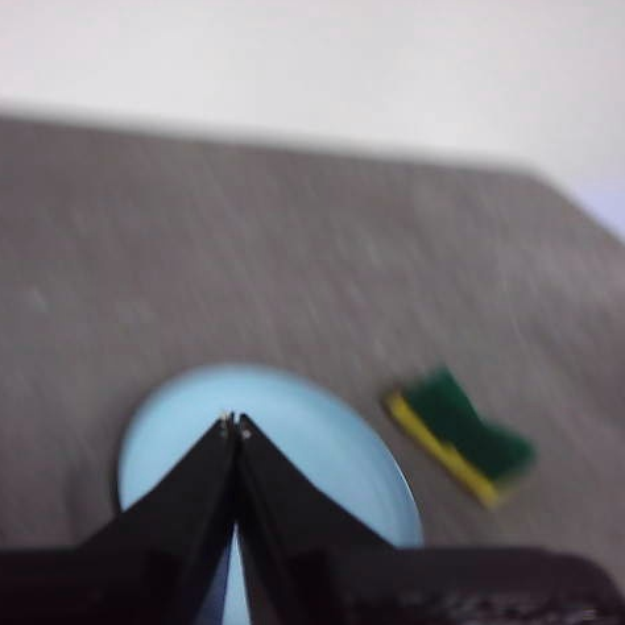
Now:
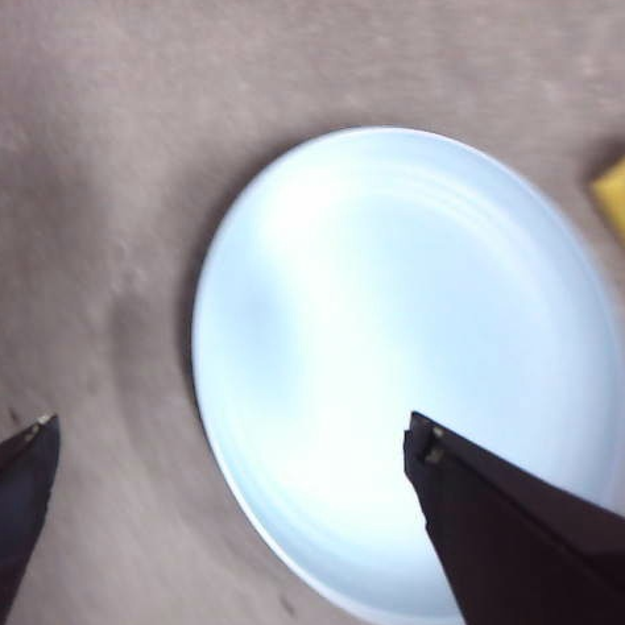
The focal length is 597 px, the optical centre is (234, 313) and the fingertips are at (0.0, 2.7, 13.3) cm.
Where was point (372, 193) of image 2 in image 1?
[235, 401]
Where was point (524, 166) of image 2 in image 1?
[338, 391]
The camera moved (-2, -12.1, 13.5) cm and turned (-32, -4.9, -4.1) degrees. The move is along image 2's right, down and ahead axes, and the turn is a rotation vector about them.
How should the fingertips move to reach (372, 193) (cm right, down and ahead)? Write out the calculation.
Same point in image 1: (235, 401)
Lens distortion: small
Corrected for the turn = (235, 401) rotated by (32, 4.9, 4.1) degrees = (296, 54)
Shift in y = 54 - 193 = -139 px
Pixels from centre = 54 - 313 = -259 px
Depth = (focal length * move down - pixels from centre * move ahead) / shift = (597 * (-12.1) - (-259) * 13.5) / (-139) = (-7223.7 - (-3496.5)) / (-139) = -3727.2 / (-139) = 26.8 cm
Right of the camera = (x - centre x) * depth / focal length = (372 - 234) * 26.8 / 597 = 6.2 cm
Down from the camera = (y - centre y) * depth / focal length = (193 - 313) * 26.8 / 597 = -5.4 cm
From the fingertips = (right, down, depth) - fingertips = (6.2, -5.4, 26.8) - (0.0, 2.7, 13.3) = (6.2, -8.1, 13.5) cm
Between the fingers? no
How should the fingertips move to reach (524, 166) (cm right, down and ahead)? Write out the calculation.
Same point in image 1: (338, 391)
Lens distortion: small
Corrected for the turn = (338, 391) rotated by (32, 4.9, 4.1) degrees = (411, 49)
Shift in y = 49 - 166 = -117 px
Pixels from centre = 49 - 313 = -264 px
Depth = (focal length * move down - pixels from centre * move ahead) / shift = (597 * (-12.1) - (-264) * 13.5) / (-117) = (-7223.7 - (-3564)) / (-117) = -3659.7 / (-117) = 31.3 cm
Right of the camera = (x - centre x) * depth / focal length = (524 - 234) * 31.3 / 597 = 15.2 cm
Down from the camera = (y - centre y) * depth / focal length = (166 - 313) * 31.3 / 597 = -7.7 cm
From the fingertips = (right, down, depth) - fingertips = (15.2, -7.7, 31.3) - (0.0, 2.7, 13.3) = (15.2, -10.4, 18.0) cm
Between the fingers? no
